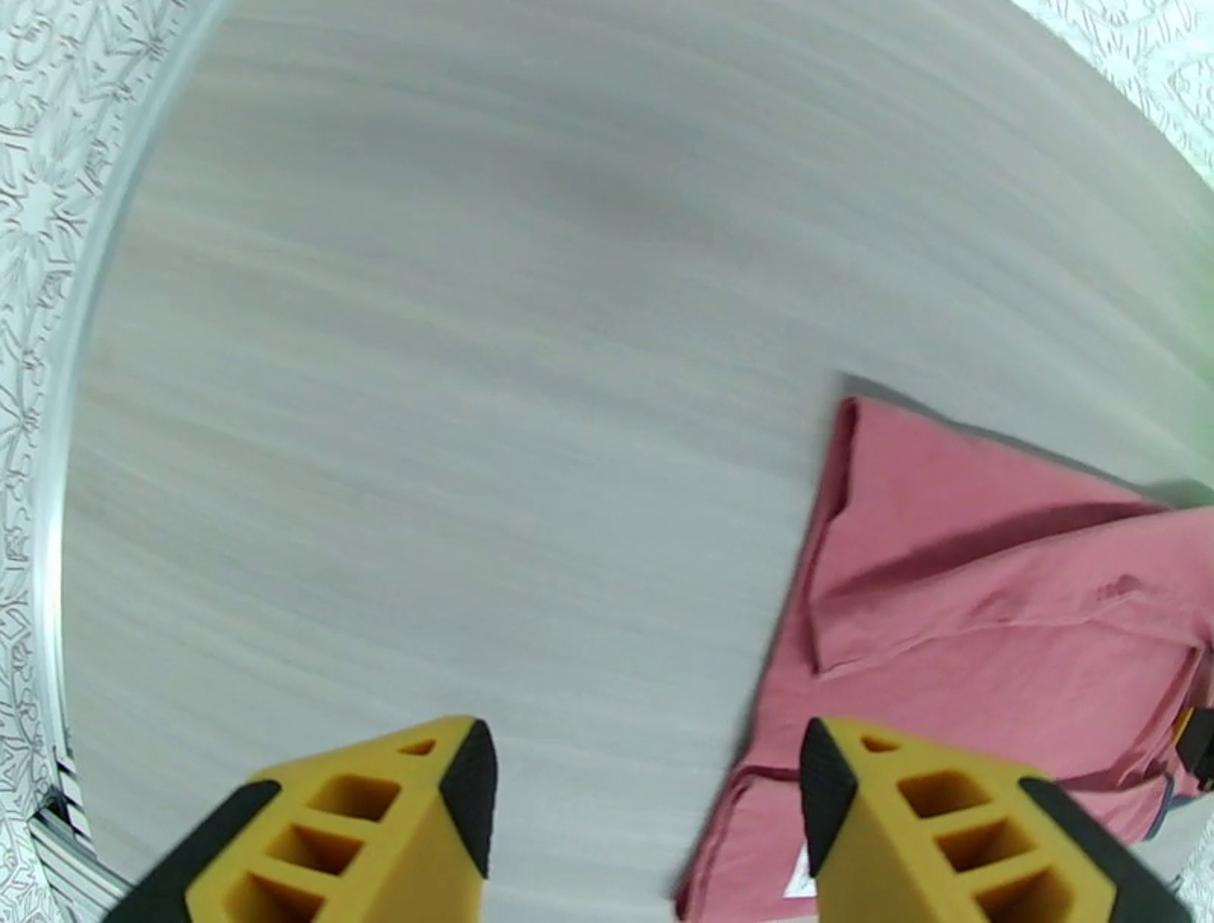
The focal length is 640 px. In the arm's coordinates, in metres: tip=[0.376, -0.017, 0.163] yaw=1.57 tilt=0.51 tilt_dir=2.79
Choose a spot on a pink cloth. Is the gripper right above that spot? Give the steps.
Pink cloth: at (996, 600)
Where the gripper would land: (554, 574)
Error right in the image ≈ 0.224 m
Error up in the image ≈ -0.028 m
Image right, in the arm's axes = (cos(yaw), sin(yaw)) = (cos(1.57), sin(1.57)) = (0.001, 1.000)
Image up, in the arm's axes = (-sin(yaw), cos(yaw)) = (-1.000, 0.001)
Move = error right × image right + error up × image up = 0.224 × (0.001, 1.000) + (-0.028) × (-1.000, 0.001) = (0.028, 0.224) m
New position = tip + move = (0.376, -0.017) + (0.028, 0.224) = (0.404, 0.207) m
Length of the move = √(0.028² + 0.224²) = 0.226 m
Lined up (within 0.02 m)? 0.226 ≥ 0.02, so no
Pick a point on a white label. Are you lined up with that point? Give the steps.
White label: at (794, 888)
Where the gripper would land: (554, 574)
Error right in the image ≈ 0.121 m
Error up in the image ≈ -0.186 m
Image right, in the arm's axes = (cos(yaw), sin(yaw)) = (cos(1.57), sin(1.57)) = (0.001, 1.000)
Image up, in the arm's axes = (-sin(yaw), cos(yaw)) = (-1.000, 0.001)
Move = error right × image right + error up × image up = 0.121 × (0.001, 1.000) + (-0.186) × (-1.000, 0.001) = (0.186, 0.121) m
New position = tip + move = (0.376, -0.017) + (0.186, 0.121) = (0.562, 0.104) m
Length of the move = √(0.186² + 0.121²) = 0.222 m
Lined up (within 0.02 m)? 0.222 ≥ 0.02, so no
